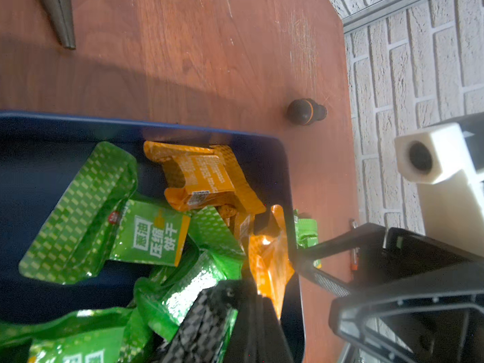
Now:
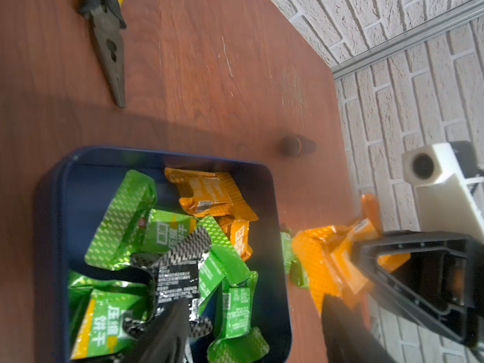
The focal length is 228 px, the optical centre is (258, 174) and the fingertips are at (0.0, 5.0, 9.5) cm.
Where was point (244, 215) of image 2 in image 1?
[249, 206]
